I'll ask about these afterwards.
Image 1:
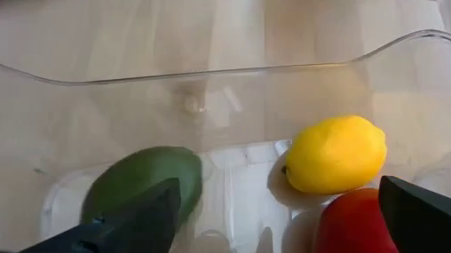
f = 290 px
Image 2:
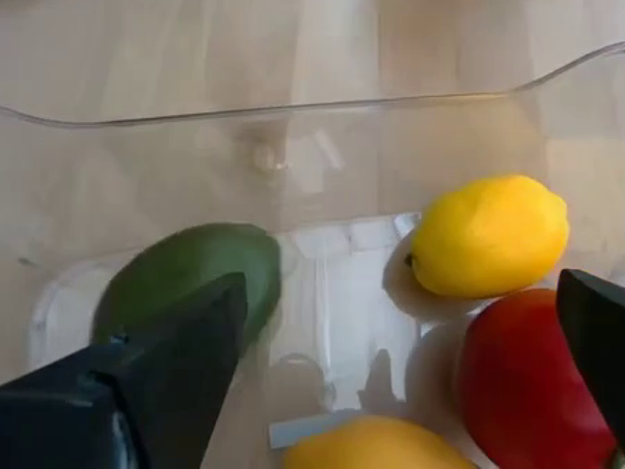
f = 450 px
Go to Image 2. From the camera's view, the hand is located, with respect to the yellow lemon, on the left.
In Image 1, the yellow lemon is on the right.
